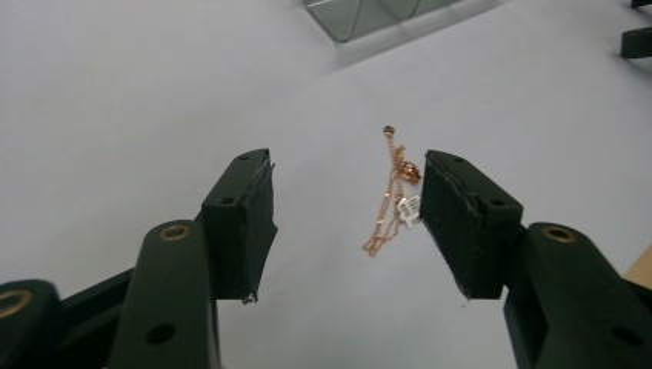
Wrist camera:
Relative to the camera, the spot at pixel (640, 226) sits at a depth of 8.6 inches.
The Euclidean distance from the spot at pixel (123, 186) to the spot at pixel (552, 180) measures 10.2 inches.
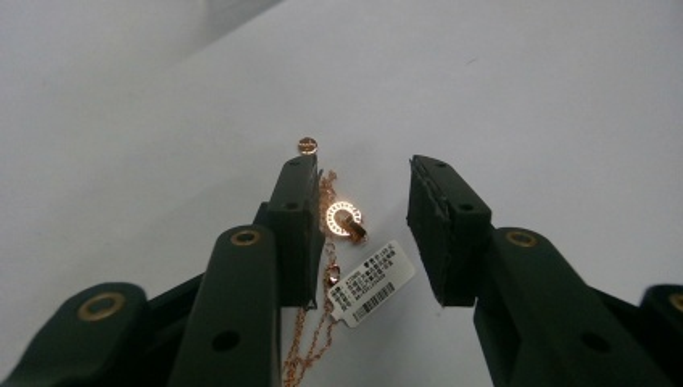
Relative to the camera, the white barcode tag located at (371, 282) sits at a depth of 4.6 inches.
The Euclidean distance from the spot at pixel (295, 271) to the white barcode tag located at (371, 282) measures 1.8 inches.
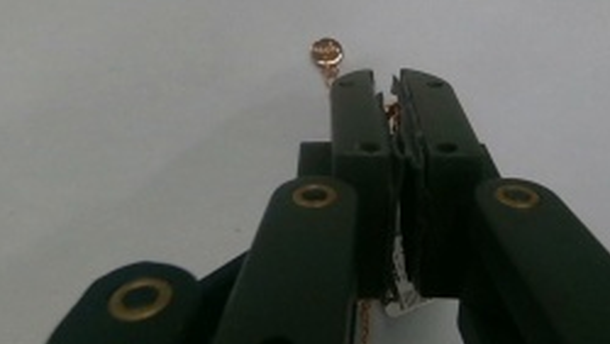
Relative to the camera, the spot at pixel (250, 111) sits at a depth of 4.6 inches.
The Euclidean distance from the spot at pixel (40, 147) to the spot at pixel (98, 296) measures 2.3 inches.
